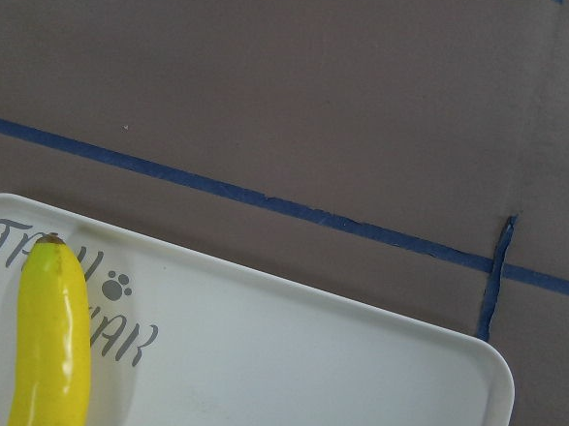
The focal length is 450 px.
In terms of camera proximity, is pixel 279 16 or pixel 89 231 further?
pixel 279 16

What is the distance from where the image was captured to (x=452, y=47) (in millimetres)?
331

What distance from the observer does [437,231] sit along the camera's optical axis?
1.034 feet

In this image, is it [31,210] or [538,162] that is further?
[538,162]

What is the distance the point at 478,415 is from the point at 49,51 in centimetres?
38.7

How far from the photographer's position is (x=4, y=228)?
301mm

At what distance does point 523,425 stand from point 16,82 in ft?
1.381

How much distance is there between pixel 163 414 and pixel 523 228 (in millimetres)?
275

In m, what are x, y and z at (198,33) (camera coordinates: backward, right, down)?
(-0.324, -0.062, -0.130)

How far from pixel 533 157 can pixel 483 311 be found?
0.116 m

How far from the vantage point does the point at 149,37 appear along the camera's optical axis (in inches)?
12.69

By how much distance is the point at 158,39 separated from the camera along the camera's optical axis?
0.323m

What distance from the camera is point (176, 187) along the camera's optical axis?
31.1 centimetres

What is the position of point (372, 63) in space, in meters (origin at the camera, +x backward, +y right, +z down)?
(-0.327, 0.064, -0.108)

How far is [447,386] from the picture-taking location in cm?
30.0

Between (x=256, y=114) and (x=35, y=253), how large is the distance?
169mm

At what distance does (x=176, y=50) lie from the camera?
0.322 metres

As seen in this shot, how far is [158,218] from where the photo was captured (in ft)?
1.011

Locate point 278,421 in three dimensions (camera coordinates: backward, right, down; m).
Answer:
(-0.294, -0.004, 0.136)

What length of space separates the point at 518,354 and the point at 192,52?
0.309 m

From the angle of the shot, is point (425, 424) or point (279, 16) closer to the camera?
point (425, 424)
